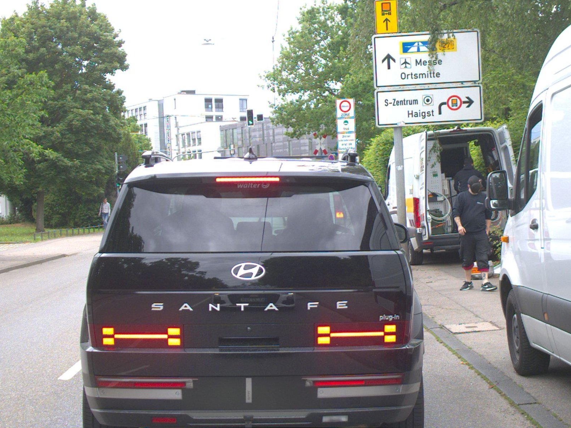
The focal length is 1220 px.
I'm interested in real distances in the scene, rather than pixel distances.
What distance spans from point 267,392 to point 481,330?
7.54 meters

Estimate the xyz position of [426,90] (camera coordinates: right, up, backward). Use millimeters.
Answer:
(2633, 2298, -22865)

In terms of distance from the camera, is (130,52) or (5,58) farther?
(130,52)

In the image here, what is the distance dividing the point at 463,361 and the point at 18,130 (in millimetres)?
26350

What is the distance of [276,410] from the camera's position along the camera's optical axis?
6.03 m

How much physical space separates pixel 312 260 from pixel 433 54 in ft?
56.8

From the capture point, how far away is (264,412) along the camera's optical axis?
6.09 metres

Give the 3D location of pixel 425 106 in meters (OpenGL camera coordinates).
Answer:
(2.63, 2.00, -22.86)

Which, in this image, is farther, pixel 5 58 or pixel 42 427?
pixel 5 58

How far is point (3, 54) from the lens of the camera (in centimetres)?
3492

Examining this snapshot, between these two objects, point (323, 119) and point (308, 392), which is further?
point (323, 119)

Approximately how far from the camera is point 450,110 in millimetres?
22808

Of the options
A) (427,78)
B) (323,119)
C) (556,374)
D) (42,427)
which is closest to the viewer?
(42,427)

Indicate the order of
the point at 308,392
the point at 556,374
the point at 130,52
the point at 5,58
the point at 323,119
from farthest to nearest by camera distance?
the point at 323,119 > the point at 130,52 > the point at 5,58 > the point at 556,374 > the point at 308,392

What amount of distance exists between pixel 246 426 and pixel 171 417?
1.25 feet

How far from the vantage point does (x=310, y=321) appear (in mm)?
6049

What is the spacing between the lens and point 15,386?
9.81 meters

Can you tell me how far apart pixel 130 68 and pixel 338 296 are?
5616cm

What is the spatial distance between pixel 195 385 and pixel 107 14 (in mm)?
56482

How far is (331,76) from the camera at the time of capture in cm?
6367

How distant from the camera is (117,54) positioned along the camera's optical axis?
59233 mm

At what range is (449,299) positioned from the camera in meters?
16.9

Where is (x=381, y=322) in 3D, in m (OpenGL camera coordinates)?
(0.48, -0.54, -6.10)
